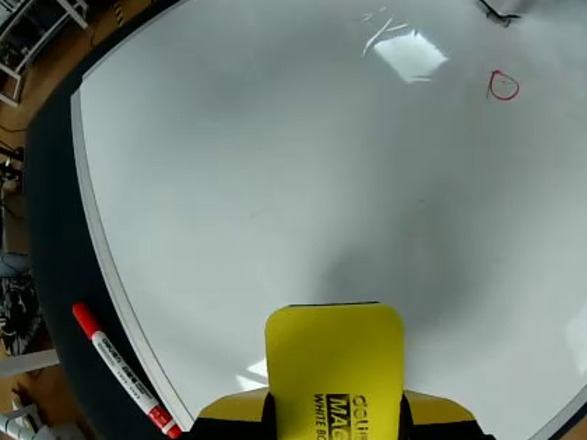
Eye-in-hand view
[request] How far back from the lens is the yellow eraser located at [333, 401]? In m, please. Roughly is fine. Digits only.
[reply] 0.08
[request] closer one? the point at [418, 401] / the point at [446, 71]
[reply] point at [418, 401]
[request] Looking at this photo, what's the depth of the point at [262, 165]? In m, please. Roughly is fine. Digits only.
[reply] 0.20
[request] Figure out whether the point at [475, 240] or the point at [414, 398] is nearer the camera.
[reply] point at [414, 398]
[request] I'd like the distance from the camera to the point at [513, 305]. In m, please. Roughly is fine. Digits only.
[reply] 0.15
